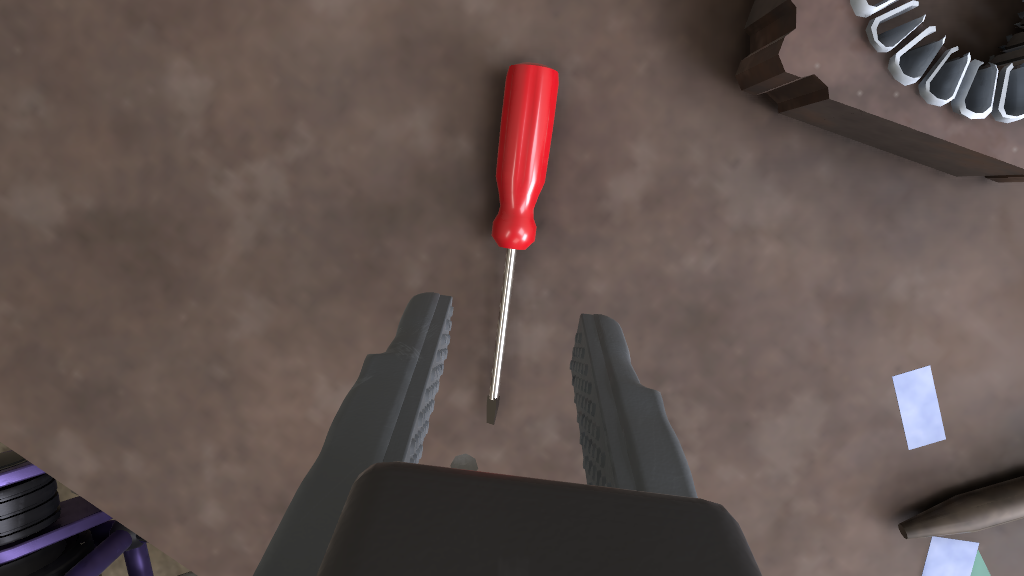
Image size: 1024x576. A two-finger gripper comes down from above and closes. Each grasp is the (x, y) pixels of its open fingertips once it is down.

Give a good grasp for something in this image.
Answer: [[462, 215], [567, 219]]

